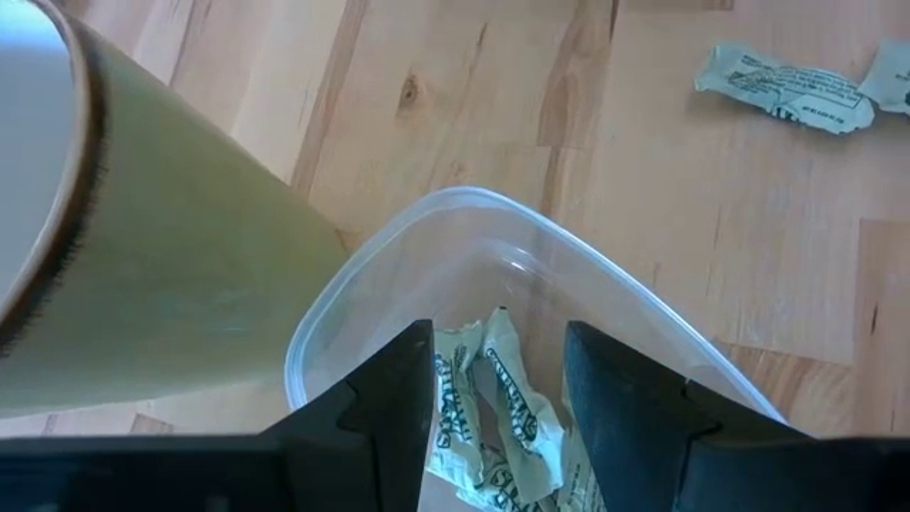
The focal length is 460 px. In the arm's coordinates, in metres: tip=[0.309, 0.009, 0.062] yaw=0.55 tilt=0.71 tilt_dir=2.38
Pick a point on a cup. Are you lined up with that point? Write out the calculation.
Cup: pixel (172, 258)
Where the gripper would land if lowered straight down: (520, 363)
Gap right in the image ~ -0.066 m
Gap up in the image ~ 0.015 m
Image right, in the arm's axes = (cos(yaw), sin(yaw)) = (cos(0.55), sin(0.55)) = (0.853, 0.523)
Image up, in the arm's axes = (-sin(yaw), cos(yaw)) = (-0.523, 0.853)
Move = gap right * image right + gap up * image up = -0.066 * (0.853, 0.523) + 0.015 * (-0.523, 0.853) = (-0.064, -0.022) m
Goal = tip + move = (0.309, 0.009) + (-0.064, -0.022) = (0.245, -0.013) m
Length of the move = sqrt((-0.064)**2 + (-0.022)**2) = 0.068 m
Lined up (within 0.02 m)? 0.068 >= 0.02, so no
